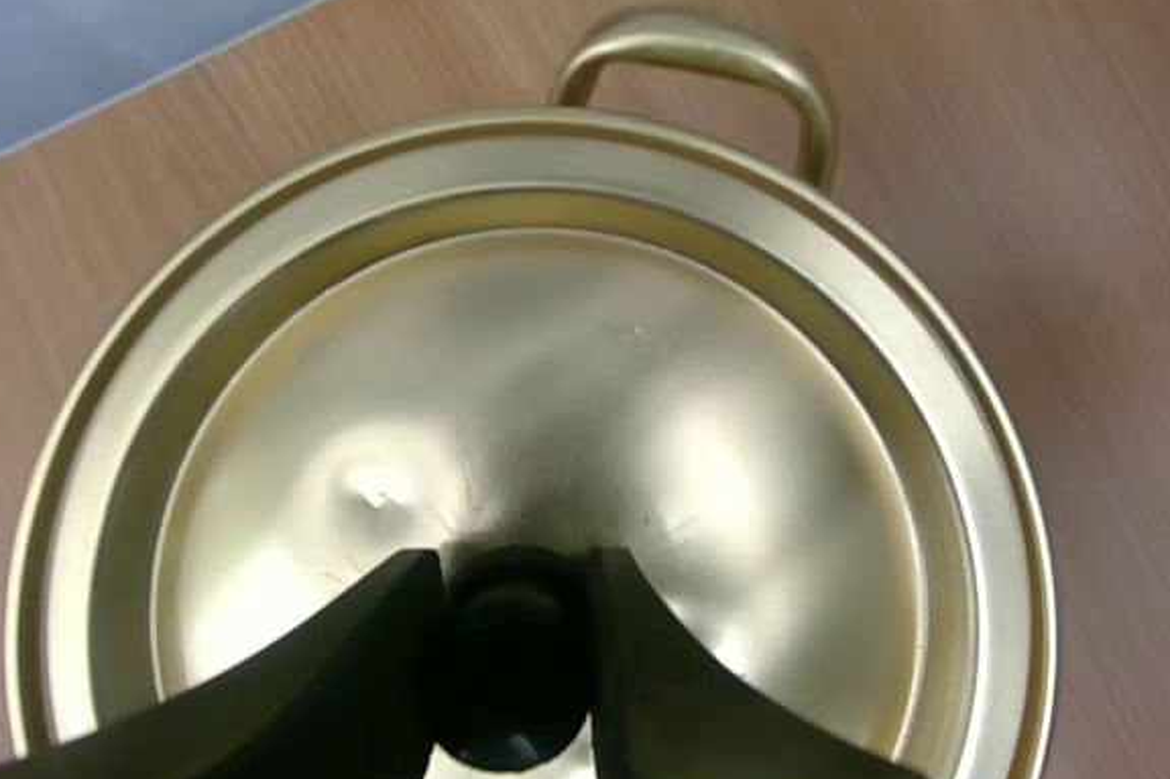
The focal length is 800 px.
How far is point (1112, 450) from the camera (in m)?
0.214
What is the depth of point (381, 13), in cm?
23.1
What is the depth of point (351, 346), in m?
0.145
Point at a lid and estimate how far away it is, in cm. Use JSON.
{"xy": [566, 328], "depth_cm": 14.4}
